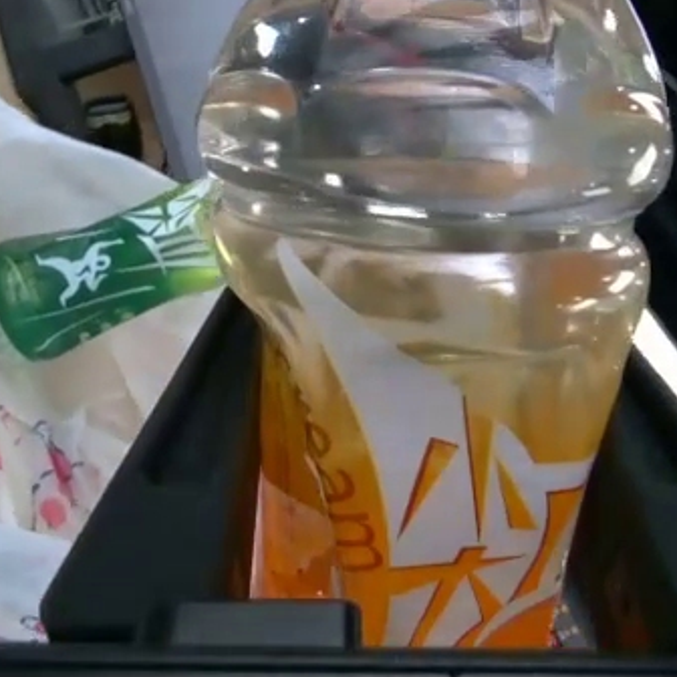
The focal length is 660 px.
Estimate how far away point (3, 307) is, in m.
0.352
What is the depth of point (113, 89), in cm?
82.1
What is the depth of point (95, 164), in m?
0.380
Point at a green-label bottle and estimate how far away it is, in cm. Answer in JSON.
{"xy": [89, 283], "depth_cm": 35.9}
